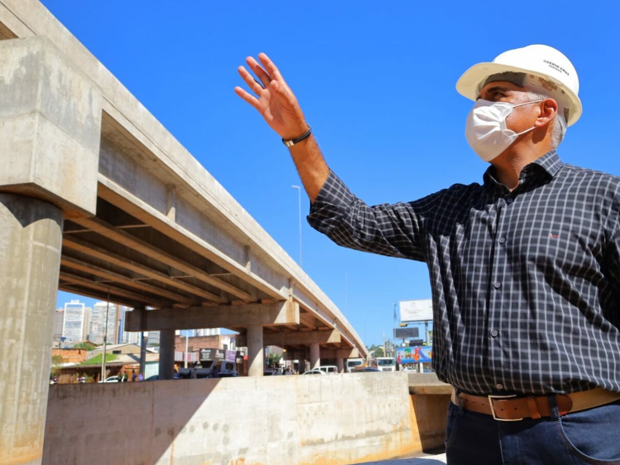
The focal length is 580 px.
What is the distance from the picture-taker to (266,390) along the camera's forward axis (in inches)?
824

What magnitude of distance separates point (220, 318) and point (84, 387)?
14.5 m

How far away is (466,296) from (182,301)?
97.8 feet

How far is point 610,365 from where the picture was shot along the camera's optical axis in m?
2.00

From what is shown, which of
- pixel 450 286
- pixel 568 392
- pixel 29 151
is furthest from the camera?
pixel 29 151

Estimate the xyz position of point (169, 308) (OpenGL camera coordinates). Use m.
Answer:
(-7.75, -4.18, -32.42)

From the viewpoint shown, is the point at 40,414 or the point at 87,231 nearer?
the point at 40,414

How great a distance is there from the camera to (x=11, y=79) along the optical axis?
8160mm

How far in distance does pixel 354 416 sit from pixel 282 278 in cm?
735

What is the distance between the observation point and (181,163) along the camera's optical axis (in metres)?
13.7

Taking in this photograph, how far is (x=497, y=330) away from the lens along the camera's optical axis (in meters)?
2.07

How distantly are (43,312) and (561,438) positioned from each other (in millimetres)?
7926

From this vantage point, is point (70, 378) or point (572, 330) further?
point (70, 378)

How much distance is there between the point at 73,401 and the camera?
51.2 ft

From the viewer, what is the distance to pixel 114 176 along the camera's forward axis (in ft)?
38.1

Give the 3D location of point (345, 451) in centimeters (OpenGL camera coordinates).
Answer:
(141, -867, -2303)

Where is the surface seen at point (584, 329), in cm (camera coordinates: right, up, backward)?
(96, -34, -202)

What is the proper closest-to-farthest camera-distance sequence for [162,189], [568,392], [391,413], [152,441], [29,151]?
[568,392], [29,151], [162,189], [152,441], [391,413]

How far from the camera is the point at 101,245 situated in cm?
1778

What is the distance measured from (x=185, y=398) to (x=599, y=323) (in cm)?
1785

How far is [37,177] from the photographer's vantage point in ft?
26.2

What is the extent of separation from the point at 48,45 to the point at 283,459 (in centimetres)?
1668

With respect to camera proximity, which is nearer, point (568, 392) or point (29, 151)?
point (568, 392)
